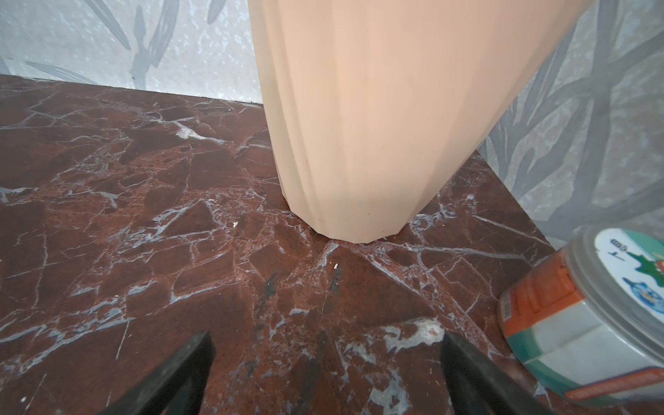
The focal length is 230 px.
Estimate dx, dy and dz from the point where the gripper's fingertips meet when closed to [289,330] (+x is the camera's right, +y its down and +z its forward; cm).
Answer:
(-2.4, 3.1, 7.5)

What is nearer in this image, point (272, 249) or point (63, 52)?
point (272, 249)

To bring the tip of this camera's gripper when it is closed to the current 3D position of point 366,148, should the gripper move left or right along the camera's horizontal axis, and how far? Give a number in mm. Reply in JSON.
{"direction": "right", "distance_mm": 27}

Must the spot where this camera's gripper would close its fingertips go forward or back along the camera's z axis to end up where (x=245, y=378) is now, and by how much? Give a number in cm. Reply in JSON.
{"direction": "forward", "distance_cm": 5.4}

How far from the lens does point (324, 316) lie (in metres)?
0.178

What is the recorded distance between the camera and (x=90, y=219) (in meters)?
0.207

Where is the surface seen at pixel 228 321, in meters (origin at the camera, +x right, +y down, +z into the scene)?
(-0.068, 0.075, 0.168)

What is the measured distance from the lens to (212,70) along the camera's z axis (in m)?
0.387

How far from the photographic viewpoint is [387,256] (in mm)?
221

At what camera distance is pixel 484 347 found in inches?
7.03

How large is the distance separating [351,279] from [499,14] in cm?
17.4

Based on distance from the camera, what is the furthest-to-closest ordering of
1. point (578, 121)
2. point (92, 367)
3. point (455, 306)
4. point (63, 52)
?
1. point (63, 52)
2. point (578, 121)
3. point (455, 306)
4. point (92, 367)

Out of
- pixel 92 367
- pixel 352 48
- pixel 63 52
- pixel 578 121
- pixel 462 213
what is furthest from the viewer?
pixel 63 52

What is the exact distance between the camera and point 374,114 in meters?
0.121

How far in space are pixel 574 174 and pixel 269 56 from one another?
1.286 feet

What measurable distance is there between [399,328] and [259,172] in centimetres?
20.7

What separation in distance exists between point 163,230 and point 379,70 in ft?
0.693

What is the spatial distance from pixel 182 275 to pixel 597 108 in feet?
1.579

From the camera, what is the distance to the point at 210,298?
6.94 inches

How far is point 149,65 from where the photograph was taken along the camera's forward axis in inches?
14.91

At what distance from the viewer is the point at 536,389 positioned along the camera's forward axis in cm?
16.4

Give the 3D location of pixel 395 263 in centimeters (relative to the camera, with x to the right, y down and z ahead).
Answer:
(6.7, 4.7, 21.8)

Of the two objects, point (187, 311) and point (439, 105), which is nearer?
point (439, 105)

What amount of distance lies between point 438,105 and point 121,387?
229 mm

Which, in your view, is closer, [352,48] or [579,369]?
[352,48]

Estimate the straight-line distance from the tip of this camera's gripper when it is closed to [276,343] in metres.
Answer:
0.084

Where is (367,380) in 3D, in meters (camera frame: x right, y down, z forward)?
(0.029, 0.107, 0.155)
